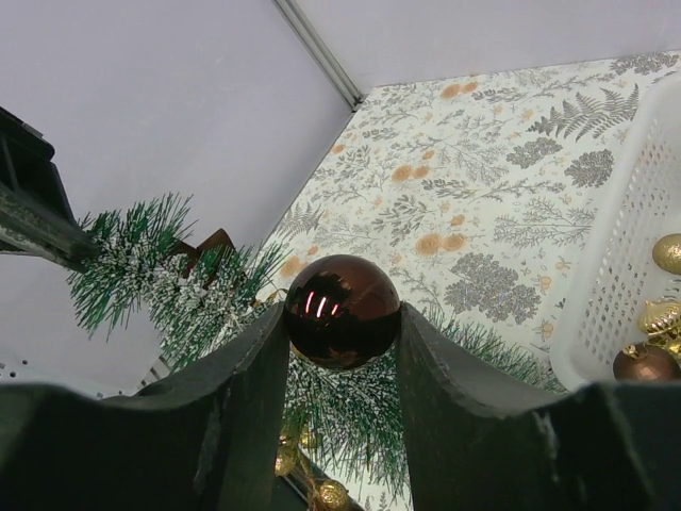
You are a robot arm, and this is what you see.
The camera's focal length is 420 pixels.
Of the spot at pixel x=337, y=392 and the spot at pixel x=502, y=136, the one sitting further away is the spot at pixel x=502, y=136.
Of the spot at pixel x=434, y=175 and the spot at pixel x=153, y=286, the one sitting further away is the spot at pixel x=434, y=175.
Of the spot at pixel x=385, y=331 and the spot at pixel x=212, y=291, the one sitting further away is the spot at pixel x=212, y=291.
The vector from the spot at pixel x=337, y=392 to the spot at pixel x=308, y=229 has a length of 25.1 inches.
Measured point to point, the spot at pixel x=502, y=136 and the spot at pixel x=434, y=175 are 4.7 inches apart.
